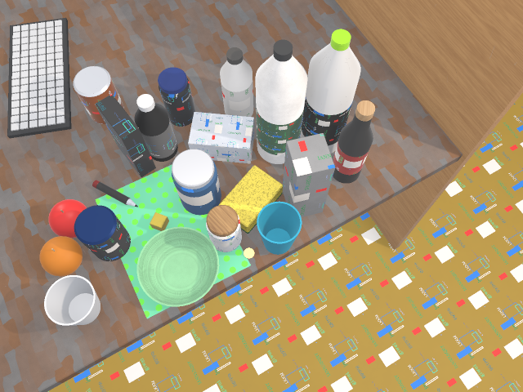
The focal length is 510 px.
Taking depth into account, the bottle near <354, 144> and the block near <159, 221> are 39.3 centimeters apart.
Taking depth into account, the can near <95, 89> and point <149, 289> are 40.4 centimeters apart.
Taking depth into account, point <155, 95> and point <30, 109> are 26.5 centimeters apart.
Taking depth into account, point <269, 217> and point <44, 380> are 48.6 centimeters apart.
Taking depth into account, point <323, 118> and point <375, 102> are 23.3 centimeters apart.
